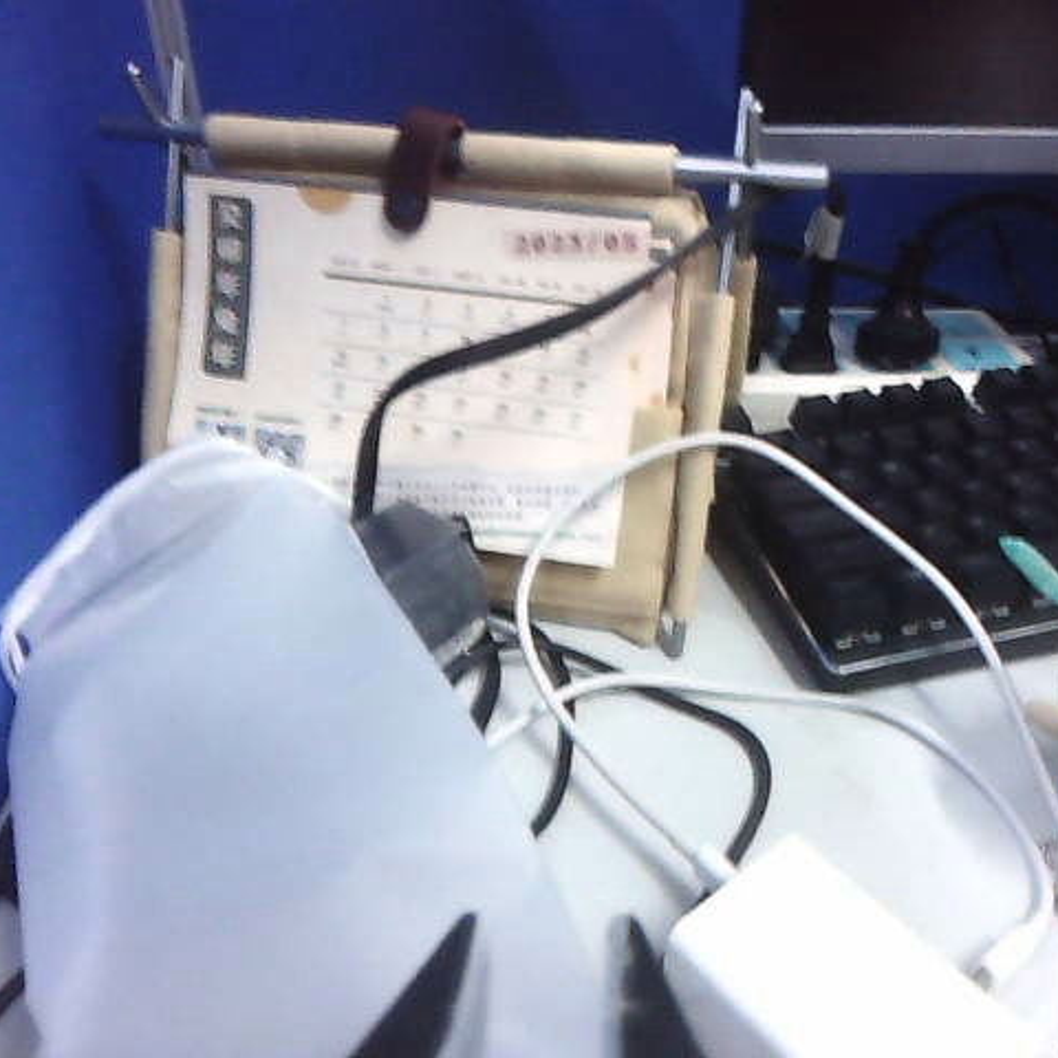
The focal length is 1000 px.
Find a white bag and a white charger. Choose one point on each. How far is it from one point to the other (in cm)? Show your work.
White bag: pixel (263, 803), depth ≈ 21.0 cm
White charger: pixel (792, 964), depth ≈ 20.9 cm
Difference in the image plane ≈ 11.5 cm
Depth difference = 21.0 - 20.9 = 0.1 cm
Straight-line distance = √(difference in the image plane² + depth difference²) = √(11.5² + 0.1²) = 11.5 cm
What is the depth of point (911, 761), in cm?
30.1
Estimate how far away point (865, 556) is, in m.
0.333
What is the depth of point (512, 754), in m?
0.295
